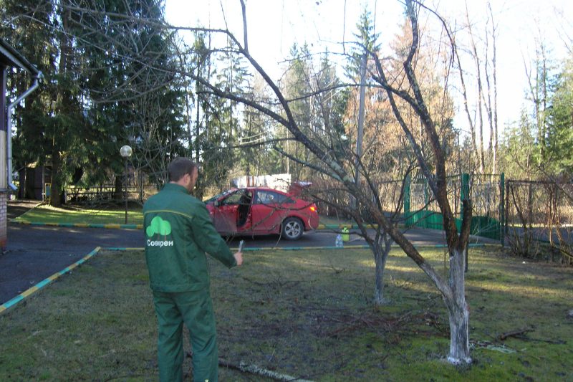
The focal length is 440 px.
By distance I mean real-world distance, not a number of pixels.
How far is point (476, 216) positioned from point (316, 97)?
811 centimetres

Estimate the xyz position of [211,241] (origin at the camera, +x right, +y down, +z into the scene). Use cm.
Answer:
(-51, 35, 302)

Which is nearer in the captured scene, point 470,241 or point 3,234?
point 3,234

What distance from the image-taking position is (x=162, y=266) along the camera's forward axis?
2.98 metres

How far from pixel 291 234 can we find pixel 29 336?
28.4 ft

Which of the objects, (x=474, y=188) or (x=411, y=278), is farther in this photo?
(x=474, y=188)

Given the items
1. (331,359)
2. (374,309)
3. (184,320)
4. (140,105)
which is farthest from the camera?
(140,105)

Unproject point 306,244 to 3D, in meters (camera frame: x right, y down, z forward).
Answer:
(0.56, 1.45, 12.08)

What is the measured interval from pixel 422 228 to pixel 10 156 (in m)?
12.5

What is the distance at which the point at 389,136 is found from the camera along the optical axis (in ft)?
25.6

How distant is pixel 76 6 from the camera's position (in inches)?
151

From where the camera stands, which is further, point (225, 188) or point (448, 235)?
point (225, 188)

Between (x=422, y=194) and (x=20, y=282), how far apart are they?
1019cm

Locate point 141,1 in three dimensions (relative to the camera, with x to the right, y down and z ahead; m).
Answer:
(-1.40, -1.84, 4.27)

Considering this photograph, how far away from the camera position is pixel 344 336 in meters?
4.49

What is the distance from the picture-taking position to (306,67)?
4.63 m

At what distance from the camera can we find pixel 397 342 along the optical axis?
427cm

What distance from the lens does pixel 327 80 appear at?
5.09 m

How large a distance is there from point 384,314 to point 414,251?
1964mm

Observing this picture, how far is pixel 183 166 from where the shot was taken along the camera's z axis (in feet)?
10.4

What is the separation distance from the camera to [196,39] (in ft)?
15.3

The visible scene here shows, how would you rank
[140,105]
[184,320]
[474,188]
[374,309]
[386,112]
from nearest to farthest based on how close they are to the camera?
[184,320] → [374,309] → [386,112] → [140,105] → [474,188]

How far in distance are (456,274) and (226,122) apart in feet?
17.6
